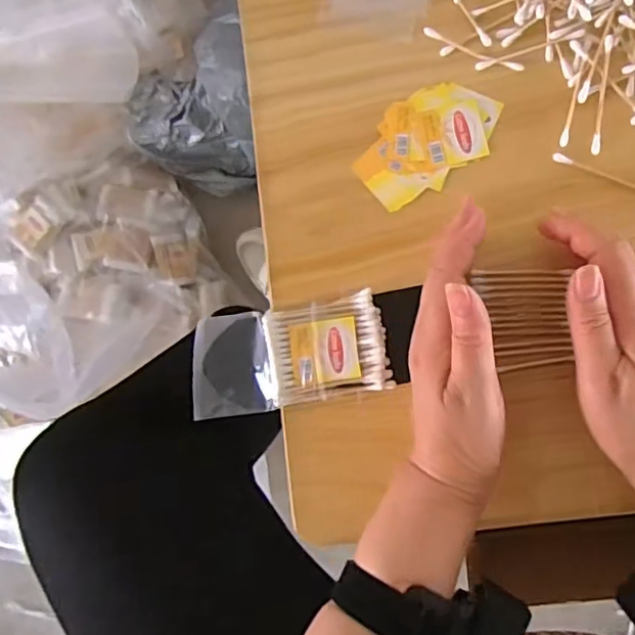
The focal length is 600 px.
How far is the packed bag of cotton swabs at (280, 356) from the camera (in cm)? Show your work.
Opposite edges: (192, 373), (386, 338)
Actual span ~ 12.9 cm
Apparent span = sqrt((386 - 192)**2 + (373 - 338)**2) = 197 px
Distance = focal length * actual span / apparent span = 600 * 12.9 / 197 = 39.3 cm
